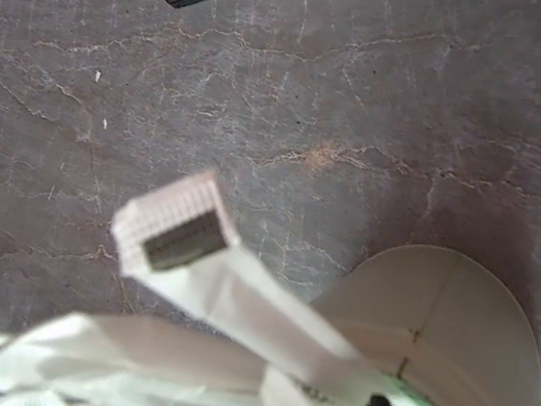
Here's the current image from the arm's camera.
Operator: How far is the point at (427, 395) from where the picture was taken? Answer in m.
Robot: 0.098 metres
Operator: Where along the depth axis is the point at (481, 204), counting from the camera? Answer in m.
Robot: 0.233 metres
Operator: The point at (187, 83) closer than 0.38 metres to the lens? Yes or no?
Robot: Yes
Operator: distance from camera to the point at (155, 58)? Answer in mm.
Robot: 309 millimetres
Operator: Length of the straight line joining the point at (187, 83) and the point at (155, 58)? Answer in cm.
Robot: 2.7 centimetres
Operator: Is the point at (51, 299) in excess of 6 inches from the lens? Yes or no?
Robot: Yes
